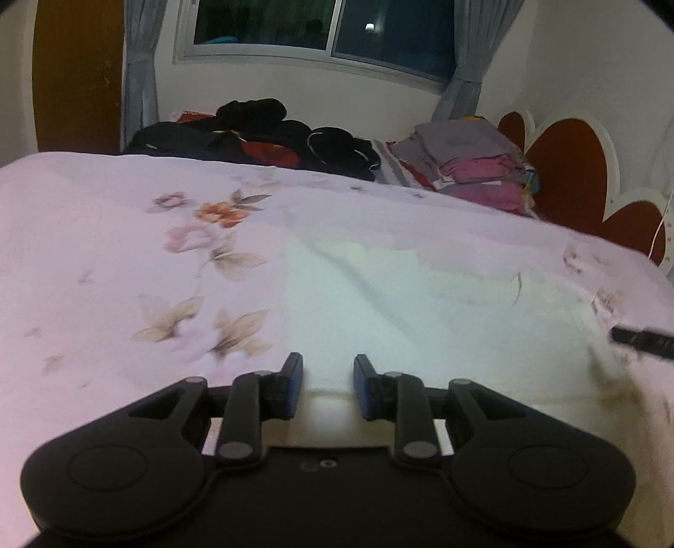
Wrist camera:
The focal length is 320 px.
### the depth at the spot at <352, 26>?
around 1.33 m

### What's the range from the camera to the spot at <500, 431>?
around 0.06 m

### The spot at <126, 290>: less than 0.45 m from camera?
yep

